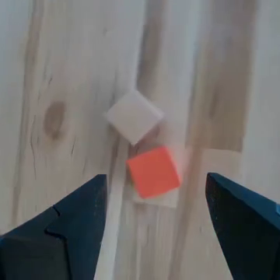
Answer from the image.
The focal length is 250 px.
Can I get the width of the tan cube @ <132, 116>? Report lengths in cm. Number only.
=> 3.2
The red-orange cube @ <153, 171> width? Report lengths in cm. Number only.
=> 3.1
